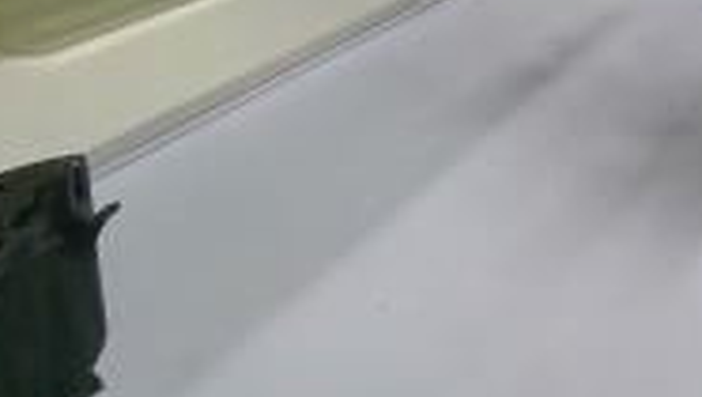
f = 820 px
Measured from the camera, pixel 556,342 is 265 mm away.
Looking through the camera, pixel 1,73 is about 310 mm away.
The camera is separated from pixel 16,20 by 308 mm.
